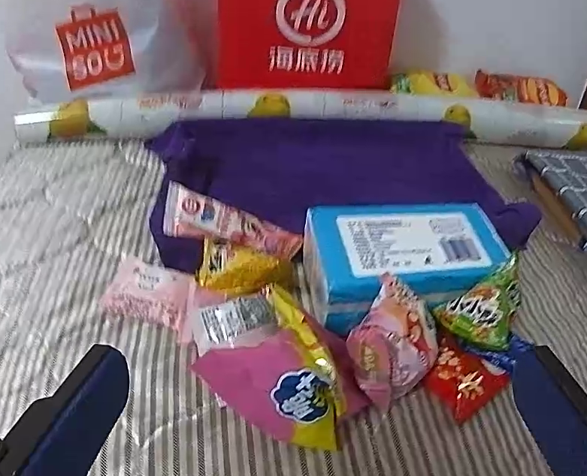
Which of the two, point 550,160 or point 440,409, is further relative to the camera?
point 550,160

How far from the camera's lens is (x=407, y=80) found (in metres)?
0.634

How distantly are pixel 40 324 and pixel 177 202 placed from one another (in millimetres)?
154

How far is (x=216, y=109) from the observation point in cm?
53.0

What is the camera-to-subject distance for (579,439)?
72 mm

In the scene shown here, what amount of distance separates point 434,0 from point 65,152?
57.7 centimetres

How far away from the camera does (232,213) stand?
349 mm

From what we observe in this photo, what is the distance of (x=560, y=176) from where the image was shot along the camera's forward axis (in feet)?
1.619

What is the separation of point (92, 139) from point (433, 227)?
41.7cm

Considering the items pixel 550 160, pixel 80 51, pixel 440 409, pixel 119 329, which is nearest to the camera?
pixel 440 409

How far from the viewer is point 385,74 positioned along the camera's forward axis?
58.7 cm

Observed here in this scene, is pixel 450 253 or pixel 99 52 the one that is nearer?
pixel 450 253

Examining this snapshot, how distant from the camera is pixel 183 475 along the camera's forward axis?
0.255 metres

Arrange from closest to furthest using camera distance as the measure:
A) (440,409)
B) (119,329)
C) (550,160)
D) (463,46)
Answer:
1. (440,409)
2. (119,329)
3. (550,160)
4. (463,46)

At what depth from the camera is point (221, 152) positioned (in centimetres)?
52.4

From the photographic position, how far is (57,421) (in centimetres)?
7.7

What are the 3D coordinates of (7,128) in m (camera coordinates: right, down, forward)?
(-0.506, -0.185, 0.681)

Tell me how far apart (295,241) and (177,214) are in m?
0.106

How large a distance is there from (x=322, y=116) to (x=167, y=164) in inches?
7.86

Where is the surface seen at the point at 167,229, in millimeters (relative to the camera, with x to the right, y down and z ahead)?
(-89, -6, 320)

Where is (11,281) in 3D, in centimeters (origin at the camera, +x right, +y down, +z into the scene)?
(-25.4, 4.1, 36.0)

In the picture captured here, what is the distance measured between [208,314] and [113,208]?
206mm
